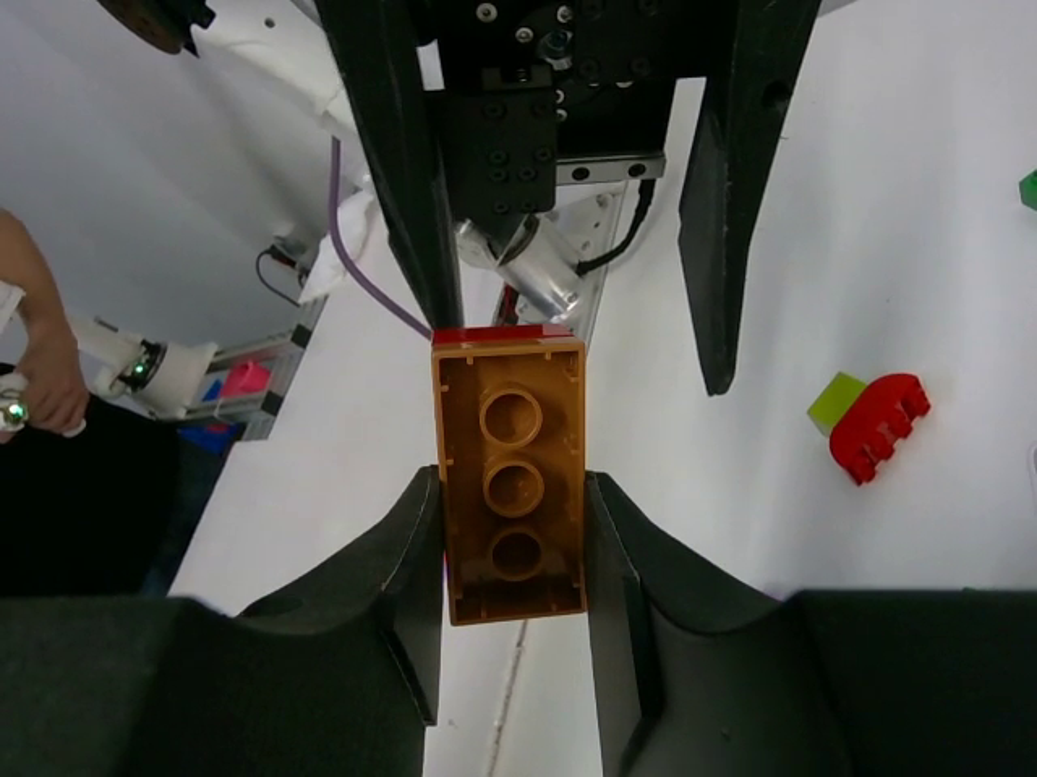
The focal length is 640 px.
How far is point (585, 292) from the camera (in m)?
0.585
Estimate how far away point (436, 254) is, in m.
0.178
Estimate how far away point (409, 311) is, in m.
0.776
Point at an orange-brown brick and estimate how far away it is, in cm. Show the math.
Position in the image: (509, 384)
Edges: (441, 475), (582, 475)
Size in pixels = 582 - 441 = 141 px
True size ≈ 3.0 cm
Distance = focal length × true size / size in pixels = 640 × 3.0 / 141 = 13.6 cm
